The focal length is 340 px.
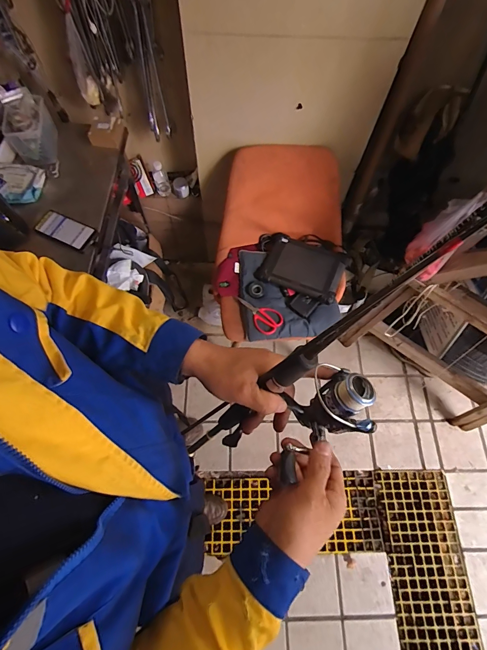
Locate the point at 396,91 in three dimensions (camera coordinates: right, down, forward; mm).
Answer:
(501, -766, 1100)

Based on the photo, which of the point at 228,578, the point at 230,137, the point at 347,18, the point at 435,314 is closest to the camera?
the point at 228,578

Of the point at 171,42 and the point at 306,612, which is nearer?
the point at 171,42

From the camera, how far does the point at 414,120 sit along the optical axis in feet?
3.893

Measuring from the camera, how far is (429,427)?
1.521m

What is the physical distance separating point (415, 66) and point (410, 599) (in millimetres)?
1862

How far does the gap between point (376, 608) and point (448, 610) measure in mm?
273

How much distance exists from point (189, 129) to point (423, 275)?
951mm

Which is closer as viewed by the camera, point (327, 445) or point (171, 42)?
point (327, 445)

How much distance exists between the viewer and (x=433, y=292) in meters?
1.105

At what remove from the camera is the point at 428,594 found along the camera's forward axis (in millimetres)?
1278

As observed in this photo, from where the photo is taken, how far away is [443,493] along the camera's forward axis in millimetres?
1415

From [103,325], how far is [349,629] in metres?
1.499

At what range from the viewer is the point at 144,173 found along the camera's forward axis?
1438 millimetres

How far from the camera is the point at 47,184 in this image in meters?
1.018

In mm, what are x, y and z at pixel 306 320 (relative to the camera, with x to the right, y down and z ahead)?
(237, -18, 1257)

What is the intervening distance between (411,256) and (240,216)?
62.2 cm

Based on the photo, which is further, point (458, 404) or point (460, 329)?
point (458, 404)

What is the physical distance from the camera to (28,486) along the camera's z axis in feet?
0.754

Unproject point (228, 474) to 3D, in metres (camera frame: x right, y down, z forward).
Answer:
(-0.064, 0.640, 1.435)

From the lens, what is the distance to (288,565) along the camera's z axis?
12.57 inches

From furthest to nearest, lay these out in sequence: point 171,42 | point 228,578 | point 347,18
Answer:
point 171,42
point 347,18
point 228,578

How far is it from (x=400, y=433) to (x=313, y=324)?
0.706 m
